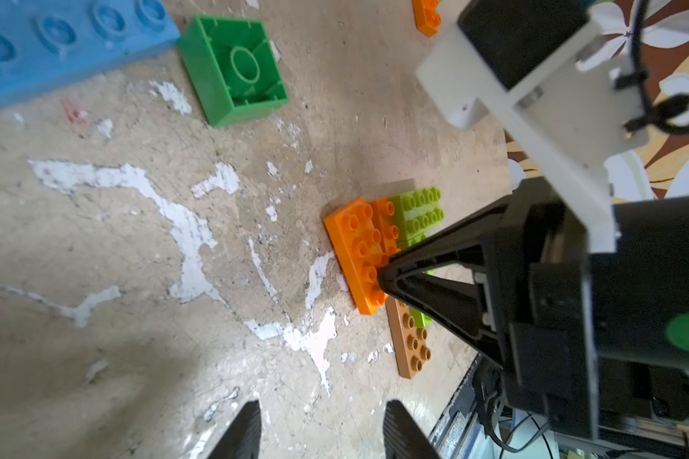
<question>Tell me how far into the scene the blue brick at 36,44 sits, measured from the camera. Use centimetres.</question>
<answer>8.2 centimetres.</answer>
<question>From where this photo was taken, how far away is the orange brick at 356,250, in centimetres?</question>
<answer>I'd say 17.3 centimetres.</answer>
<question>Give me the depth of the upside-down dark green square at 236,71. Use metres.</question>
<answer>Approximately 0.115 metres.</answer>
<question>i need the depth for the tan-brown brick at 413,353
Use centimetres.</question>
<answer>Around 22.1 centimetres.</answer>
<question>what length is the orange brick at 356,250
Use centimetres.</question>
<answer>I'd put the orange brick at 356,250 at 6.4 centimetres.</answer>
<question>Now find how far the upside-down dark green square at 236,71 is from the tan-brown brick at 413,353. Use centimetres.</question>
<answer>The distance is about 20.2 centimetres.</answer>
